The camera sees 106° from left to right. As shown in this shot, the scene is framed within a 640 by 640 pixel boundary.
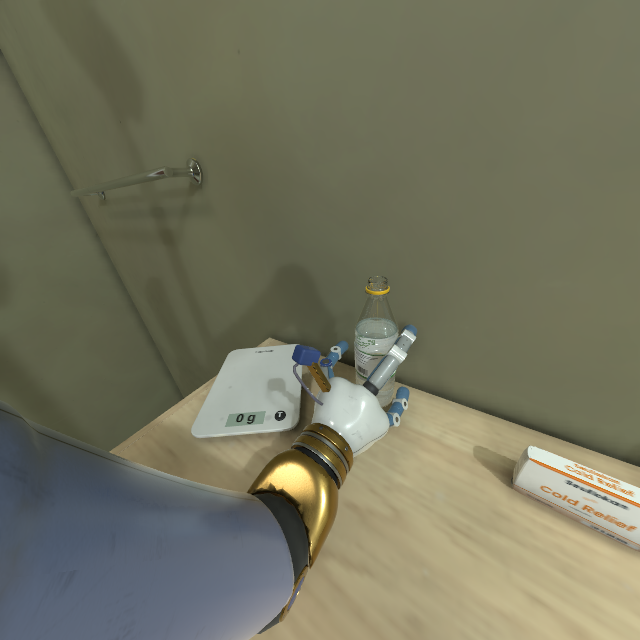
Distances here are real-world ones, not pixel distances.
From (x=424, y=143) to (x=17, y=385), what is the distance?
4.874 feet

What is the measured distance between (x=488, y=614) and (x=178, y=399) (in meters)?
1.62

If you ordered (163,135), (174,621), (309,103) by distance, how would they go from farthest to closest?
(163,135), (309,103), (174,621)

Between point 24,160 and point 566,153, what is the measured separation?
142.0 centimetres

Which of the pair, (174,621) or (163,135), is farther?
(163,135)

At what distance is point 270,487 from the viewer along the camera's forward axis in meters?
0.20

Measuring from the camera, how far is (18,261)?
84.8cm

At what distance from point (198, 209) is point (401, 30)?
0.47 m

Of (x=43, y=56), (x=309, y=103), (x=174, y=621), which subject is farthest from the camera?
(x=43, y=56)

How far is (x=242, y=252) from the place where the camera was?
1.726 ft

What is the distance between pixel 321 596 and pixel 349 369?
12.18 inches

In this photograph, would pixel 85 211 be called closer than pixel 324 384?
No

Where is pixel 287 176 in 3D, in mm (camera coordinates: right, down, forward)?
(-51, -227, 379)

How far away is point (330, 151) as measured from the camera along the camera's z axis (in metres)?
0.33

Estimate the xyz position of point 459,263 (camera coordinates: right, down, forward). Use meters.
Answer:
(0.174, -0.070, 0.299)

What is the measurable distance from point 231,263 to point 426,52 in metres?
0.47

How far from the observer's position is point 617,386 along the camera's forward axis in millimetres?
266

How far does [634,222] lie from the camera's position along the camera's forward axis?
20.8 centimetres

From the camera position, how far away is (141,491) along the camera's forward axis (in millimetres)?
66

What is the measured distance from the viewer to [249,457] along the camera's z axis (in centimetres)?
34.1

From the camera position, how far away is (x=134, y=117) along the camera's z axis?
1.719 ft

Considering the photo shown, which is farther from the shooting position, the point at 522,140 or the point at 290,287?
the point at 290,287

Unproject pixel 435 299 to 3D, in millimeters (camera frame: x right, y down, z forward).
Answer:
(162, -29, 336)
